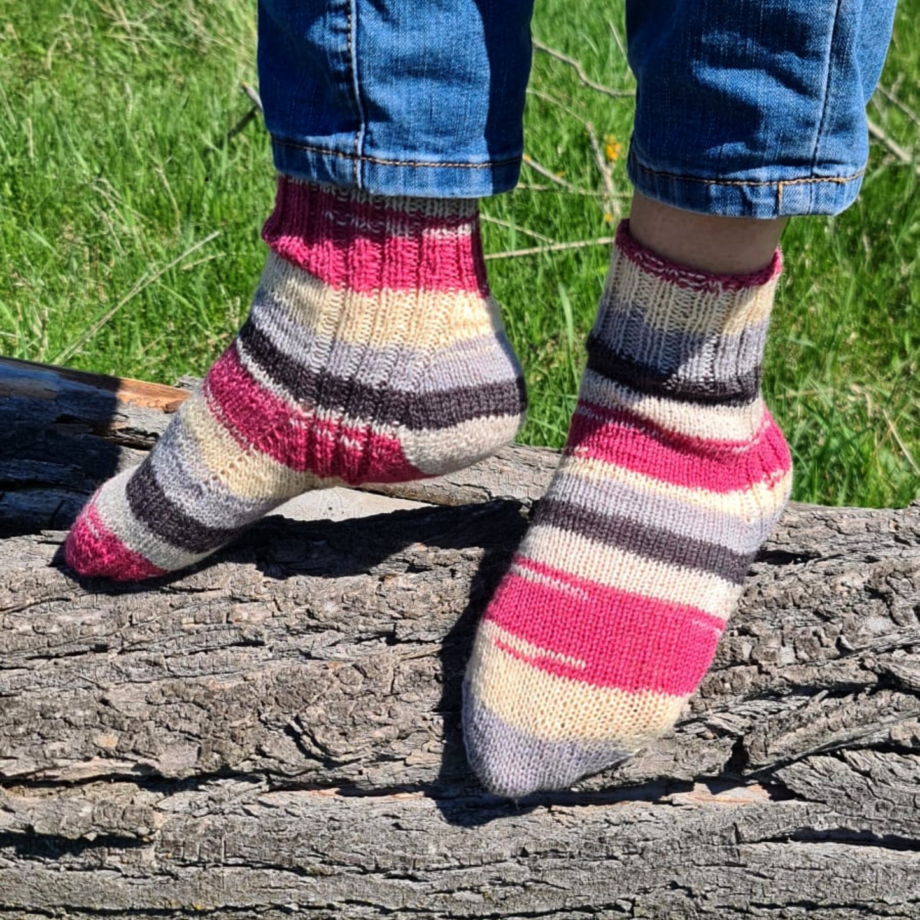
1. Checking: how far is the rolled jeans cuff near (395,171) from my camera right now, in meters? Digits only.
0.65
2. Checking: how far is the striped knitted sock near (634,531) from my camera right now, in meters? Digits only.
0.69
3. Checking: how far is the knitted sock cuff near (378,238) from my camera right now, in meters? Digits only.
0.67
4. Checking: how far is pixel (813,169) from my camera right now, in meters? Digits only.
0.62
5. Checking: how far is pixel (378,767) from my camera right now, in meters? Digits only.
0.72
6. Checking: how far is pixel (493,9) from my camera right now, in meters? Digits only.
0.64
